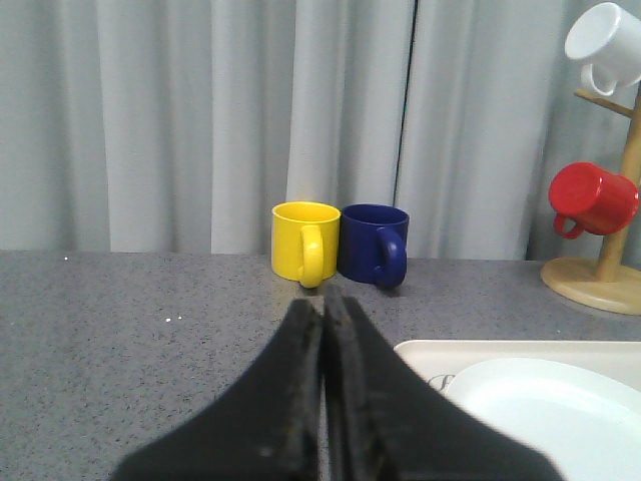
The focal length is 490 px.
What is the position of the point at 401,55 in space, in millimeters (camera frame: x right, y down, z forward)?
(101, -207, 627)

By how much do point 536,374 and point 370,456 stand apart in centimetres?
42.5

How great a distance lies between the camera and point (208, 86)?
66.0cm

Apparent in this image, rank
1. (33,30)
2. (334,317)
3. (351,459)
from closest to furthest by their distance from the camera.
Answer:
(351,459)
(334,317)
(33,30)

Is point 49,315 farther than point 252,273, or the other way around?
point 252,273

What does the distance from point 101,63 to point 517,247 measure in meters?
0.62

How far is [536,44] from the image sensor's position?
0.63 metres

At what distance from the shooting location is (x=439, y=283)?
0.64 metres

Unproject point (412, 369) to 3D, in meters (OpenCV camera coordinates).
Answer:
(0.015, 0.026, 0.084)

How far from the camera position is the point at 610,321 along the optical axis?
565 millimetres

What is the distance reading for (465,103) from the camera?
26.30 inches

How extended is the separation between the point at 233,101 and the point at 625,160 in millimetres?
487

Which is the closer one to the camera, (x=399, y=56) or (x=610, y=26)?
(x=610, y=26)

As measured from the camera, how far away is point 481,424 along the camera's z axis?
0.07m

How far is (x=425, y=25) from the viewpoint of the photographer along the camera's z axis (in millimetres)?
614

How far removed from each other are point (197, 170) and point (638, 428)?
0.57m

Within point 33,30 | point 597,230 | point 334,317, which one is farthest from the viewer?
point 33,30

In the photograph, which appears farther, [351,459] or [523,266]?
[523,266]

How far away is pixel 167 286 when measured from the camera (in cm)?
59.6

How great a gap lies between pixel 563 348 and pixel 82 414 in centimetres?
43.6

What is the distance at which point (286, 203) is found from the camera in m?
0.67

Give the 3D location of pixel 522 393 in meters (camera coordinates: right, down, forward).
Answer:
(0.173, 0.151, 0.427)

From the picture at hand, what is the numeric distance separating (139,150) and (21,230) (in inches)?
8.07
